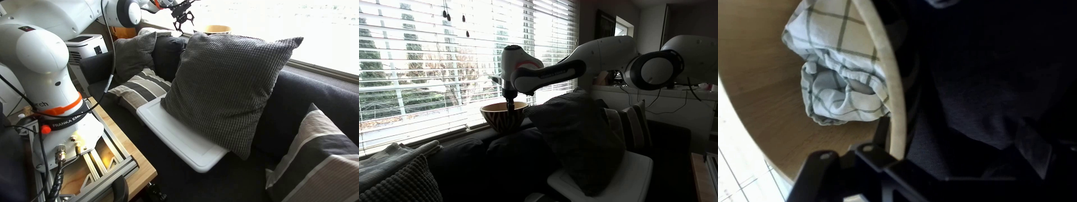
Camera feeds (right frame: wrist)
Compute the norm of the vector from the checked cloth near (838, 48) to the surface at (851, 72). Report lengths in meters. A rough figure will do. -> ~0.03 m
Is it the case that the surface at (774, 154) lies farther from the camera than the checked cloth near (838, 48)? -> yes
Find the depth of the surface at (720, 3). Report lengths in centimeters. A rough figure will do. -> ~29 cm
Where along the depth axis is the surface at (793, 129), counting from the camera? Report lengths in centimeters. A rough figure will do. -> ~36 cm
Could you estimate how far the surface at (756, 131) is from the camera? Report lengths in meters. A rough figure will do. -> ~0.34 m
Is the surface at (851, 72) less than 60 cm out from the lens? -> yes
